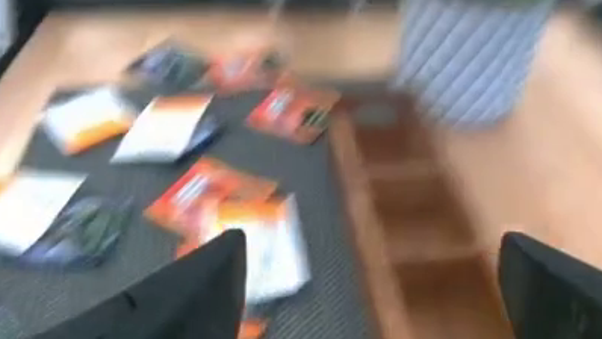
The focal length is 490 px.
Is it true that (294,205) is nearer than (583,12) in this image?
Yes

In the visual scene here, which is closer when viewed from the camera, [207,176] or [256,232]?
[256,232]

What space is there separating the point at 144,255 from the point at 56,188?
0.11 m

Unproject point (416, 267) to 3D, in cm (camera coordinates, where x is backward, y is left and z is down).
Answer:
(-30.2, -7.3, 6.1)

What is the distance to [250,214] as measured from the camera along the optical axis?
1.235 ft

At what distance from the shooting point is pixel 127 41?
0.60 meters

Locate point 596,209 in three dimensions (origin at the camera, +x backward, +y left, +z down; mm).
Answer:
(-388, -244, 33)

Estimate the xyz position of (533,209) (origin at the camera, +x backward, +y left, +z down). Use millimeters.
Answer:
(-389, -190, 33)

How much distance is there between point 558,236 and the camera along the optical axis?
367 mm

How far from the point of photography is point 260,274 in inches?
13.40

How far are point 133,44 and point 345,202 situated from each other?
13.92 inches

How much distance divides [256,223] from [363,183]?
0.09 meters

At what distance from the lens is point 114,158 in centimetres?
44.1

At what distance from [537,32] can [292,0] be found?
0.35 meters

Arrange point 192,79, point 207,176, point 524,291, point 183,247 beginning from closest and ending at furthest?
point 524,291 → point 183,247 → point 207,176 → point 192,79

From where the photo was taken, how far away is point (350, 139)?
374mm

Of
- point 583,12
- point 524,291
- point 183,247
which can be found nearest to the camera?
point 524,291

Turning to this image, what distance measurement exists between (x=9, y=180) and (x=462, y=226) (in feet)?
1.18

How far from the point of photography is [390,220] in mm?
375

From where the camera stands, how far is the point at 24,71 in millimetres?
552

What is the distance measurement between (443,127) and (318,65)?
166 mm

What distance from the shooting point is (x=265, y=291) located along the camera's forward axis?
0.33 metres

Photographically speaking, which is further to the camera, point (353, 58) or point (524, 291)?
point (353, 58)
